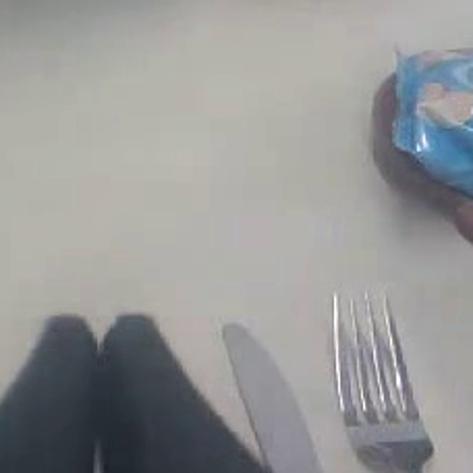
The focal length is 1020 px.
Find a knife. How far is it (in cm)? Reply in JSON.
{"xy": [287, 451], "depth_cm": 33.6}
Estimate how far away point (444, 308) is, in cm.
39.3
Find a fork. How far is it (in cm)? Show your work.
Pixel: (374, 395)
Opposite edges: (361, 461), (431, 440)
Size in the image = sqrt((431 - 361)^2 + (461 - 440)^2) = 73 px
Real size: about 2.4 cm
Depth = focal length * real size / size in the image = 1020 * 2.4 / 73 = 33.5 cm
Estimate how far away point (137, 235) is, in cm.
43.9
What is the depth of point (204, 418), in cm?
8.8
